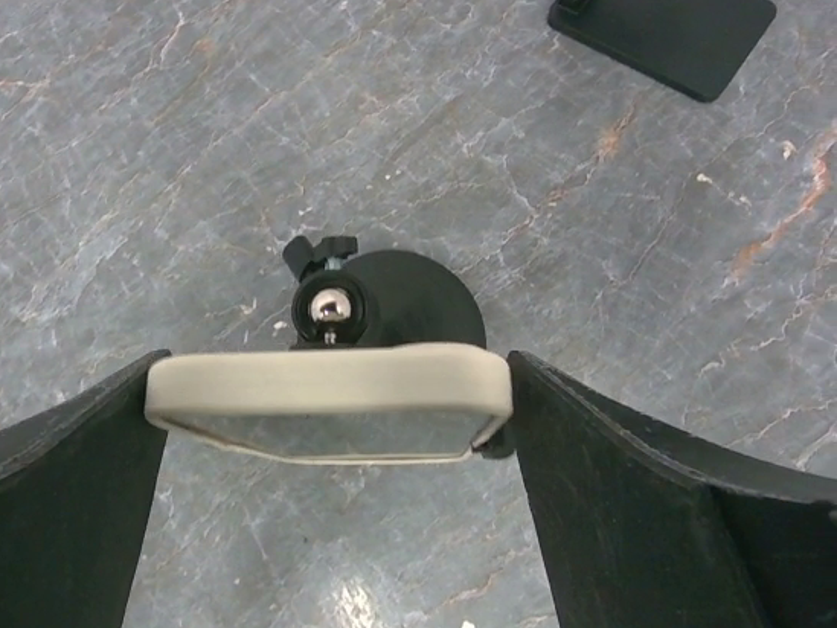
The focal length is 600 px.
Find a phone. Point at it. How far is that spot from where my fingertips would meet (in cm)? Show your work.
Where the fingertips would meet: pixel (338, 368), depth ≈ 14.9 cm
Phone: pixel (327, 403), depth ≈ 11.7 cm
Forward = object depth - fingertip depth = 11.7 - 14.9 = -3.2 cm
Right of the fingertips ≈ -0.2 cm
Down from the fingertips ≈ 0.2 cm
Total distance = √(forward² + right² + down²) = √((-3.2)² + (-0.2)² + 0.2²) = 3.2 cm
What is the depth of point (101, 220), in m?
0.421
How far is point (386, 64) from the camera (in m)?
0.397
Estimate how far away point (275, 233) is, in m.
0.392
